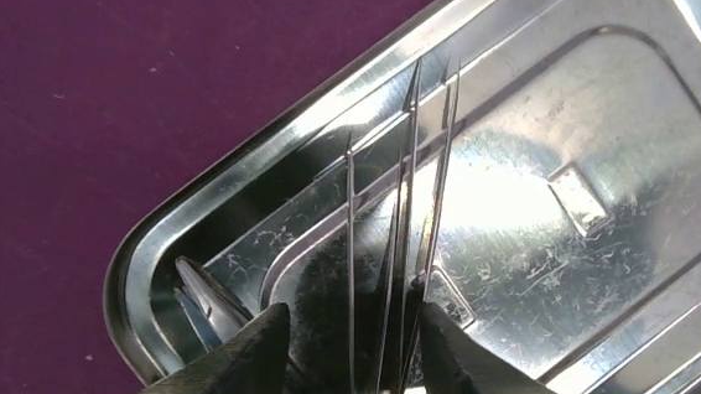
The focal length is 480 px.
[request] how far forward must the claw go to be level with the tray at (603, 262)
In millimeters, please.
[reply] 24 millimeters.
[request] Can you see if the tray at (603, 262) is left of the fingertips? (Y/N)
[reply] N.
